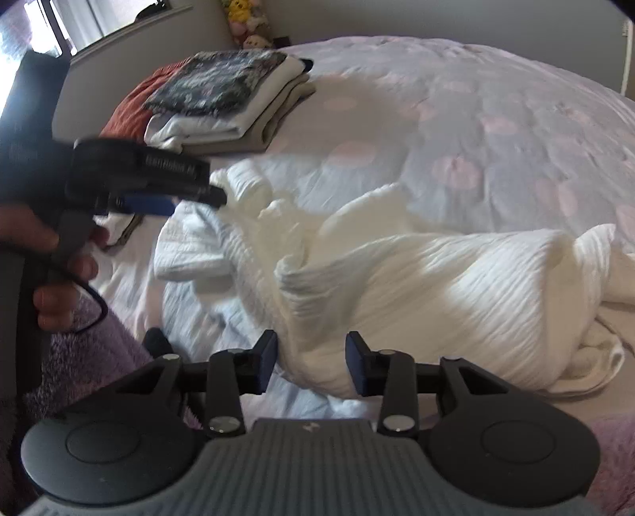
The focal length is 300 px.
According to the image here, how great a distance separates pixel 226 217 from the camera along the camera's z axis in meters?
0.206

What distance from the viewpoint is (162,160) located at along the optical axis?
0.137 meters

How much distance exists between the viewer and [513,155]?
0.347 m

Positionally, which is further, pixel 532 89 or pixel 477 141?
pixel 532 89

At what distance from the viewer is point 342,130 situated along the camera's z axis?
0.453 m

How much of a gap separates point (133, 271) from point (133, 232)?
0.089m

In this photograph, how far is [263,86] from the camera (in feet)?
1.499

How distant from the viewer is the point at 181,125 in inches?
17.70

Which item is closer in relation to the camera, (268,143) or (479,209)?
(479,209)

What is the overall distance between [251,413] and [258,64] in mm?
547

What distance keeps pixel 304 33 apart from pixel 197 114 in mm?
1801

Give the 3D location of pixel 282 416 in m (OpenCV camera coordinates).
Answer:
(-0.027, 0.126, 0.228)

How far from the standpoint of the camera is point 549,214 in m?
0.277

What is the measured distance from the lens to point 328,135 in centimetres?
45.0

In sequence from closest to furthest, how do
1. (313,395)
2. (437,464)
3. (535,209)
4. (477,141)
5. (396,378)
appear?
1. (437,464)
2. (396,378)
3. (313,395)
4. (535,209)
5. (477,141)

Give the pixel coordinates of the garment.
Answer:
(436, 298)

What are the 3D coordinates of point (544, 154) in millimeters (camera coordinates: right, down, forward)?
(364, -178, 337)

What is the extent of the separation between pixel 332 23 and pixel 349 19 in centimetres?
12.7
